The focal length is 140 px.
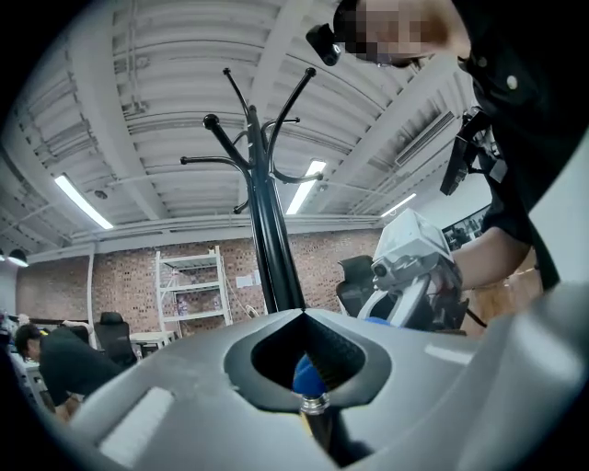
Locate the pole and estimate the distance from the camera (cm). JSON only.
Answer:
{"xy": [272, 257], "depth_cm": 17.8}

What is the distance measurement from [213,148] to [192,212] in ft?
5.322

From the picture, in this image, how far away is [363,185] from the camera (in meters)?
3.082

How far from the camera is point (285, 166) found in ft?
6.896

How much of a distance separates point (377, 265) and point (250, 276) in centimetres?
274.7

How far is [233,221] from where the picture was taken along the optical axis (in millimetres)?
2543

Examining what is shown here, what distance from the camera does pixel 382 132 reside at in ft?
4.991

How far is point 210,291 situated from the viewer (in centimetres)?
219.6

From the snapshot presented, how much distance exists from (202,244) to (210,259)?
27.56 inches

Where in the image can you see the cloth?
(308,375)

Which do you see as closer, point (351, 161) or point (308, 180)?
point (308, 180)

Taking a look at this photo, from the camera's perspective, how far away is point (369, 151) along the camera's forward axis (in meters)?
1.785

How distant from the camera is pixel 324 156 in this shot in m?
2.090

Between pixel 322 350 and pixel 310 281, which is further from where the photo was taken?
pixel 310 281

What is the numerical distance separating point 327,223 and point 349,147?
6.690 ft

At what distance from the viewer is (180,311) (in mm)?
1489

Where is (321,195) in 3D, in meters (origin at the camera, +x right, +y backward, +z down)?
(0.475, -2.952, -0.991)

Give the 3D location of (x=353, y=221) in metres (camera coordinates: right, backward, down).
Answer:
(1.632, -4.034, -0.581)

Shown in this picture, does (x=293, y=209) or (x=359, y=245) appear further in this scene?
(x=359, y=245)
